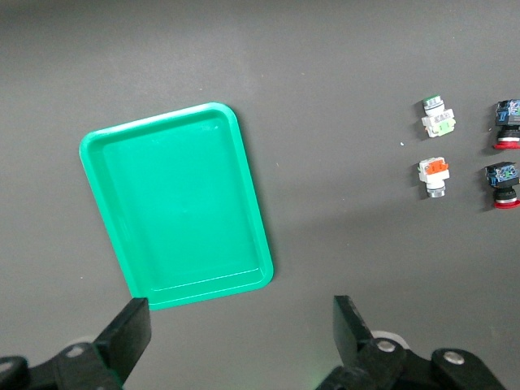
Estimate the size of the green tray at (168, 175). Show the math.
Real size: about 33.2 cm
Edge pixels: (153, 117), (198, 301)
Apparent size = sqrt((198 - 153)^2 + (301 - 117)^2) = 189 px
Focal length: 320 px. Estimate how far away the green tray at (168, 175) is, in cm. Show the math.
Depth = focal length * real size / apparent size = 320 * 33.2 / 189 = 56.2 cm
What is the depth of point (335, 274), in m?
0.591
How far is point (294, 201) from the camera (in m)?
0.556
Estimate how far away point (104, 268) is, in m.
0.587
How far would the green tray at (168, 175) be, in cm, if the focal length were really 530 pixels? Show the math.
Depth = focal length * real size / apparent size = 530 * 33.2 / 189 = 93.1 cm
